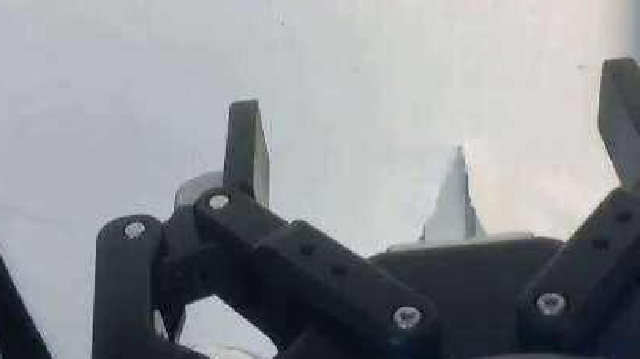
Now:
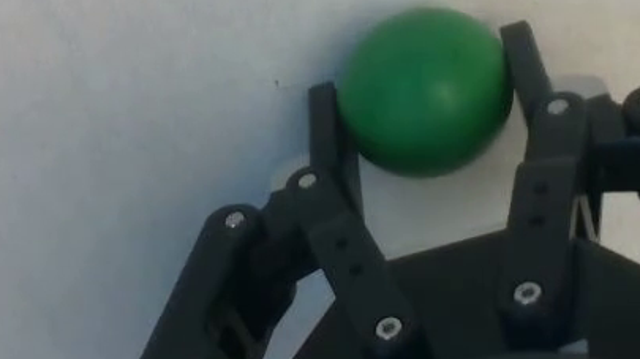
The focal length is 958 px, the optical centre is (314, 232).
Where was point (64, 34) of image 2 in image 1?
out of view
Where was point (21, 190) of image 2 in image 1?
out of view
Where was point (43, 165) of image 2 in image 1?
out of view
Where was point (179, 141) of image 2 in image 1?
out of view
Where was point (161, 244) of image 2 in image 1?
out of view
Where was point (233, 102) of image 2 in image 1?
out of view
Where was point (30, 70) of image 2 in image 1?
out of view
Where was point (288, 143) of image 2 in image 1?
out of view
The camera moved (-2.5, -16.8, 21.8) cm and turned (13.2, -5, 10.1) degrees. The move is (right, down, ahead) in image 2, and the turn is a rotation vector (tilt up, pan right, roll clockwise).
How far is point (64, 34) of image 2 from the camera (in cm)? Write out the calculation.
In image 1: out of view, so can't triangulate
Estimated depth ~ 26.0 cm
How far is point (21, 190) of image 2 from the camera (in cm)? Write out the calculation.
In image 1: out of view, so can't triangulate
Estimated depth ~ 28.7 cm
